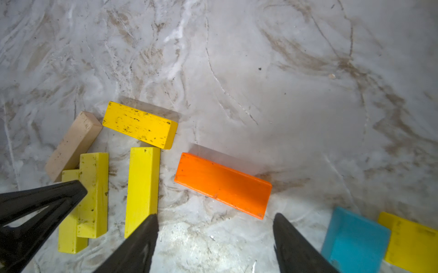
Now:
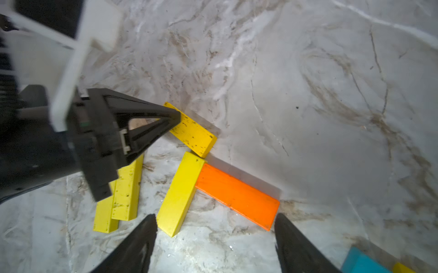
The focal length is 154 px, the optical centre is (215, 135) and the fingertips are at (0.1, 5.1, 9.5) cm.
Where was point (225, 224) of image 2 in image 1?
[202, 215]
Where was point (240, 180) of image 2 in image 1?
[213, 162]
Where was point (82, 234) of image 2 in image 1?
[51, 262]
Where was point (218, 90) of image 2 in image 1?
[172, 68]
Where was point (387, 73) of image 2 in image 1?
[350, 9]
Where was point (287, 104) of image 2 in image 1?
[249, 67]
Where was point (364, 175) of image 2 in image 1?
[339, 128]
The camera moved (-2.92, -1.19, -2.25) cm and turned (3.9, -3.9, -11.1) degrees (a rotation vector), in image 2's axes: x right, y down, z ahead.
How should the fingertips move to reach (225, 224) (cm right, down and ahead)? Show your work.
In image 1: (202, 215)
Lens distortion: small
Without the rotation = (202, 215) rotated by (-3.9, 3.9, 11.1) degrees = (196, 225)
Shift in x = 196 - 225 = -29 px
Pixels from centre = 196 - 215 = -19 px
Depth = (focal length * move right - pixels from centre * move ahead) / shift = (154 * (-2.92) - (-19) * (-2.25)) / (-29) = (-449.68 - 42.75) / (-29) = -492.43 / (-29) = 17.0 cm
Right of the camera: about 1.1 cm
Down from the camera: about 9.2 cm
Offset = (right, down, depth) - fingertips = (1.1, 9.2, 17.0) - (0.1, 5.1, 9.5) = (1.0, 4.1, 7.5) cm
Between the fingers? no
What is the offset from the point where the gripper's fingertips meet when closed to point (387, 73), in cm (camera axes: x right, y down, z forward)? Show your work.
In image 1: (350, 9)
Lens distortion: small, but non-square pixels can throw off triangulation
Depth: about 16.1 cm
Right of the camera: about 18.1 cm
Down from the camera: about -6.1 cm
Offset = (right, down, depth) - fingertips = (18.1, -6.1, 16.1) - (0.1, 5.1, 9.5) = (18.0, -11.2, 6.6) cm
Between the fingers? no
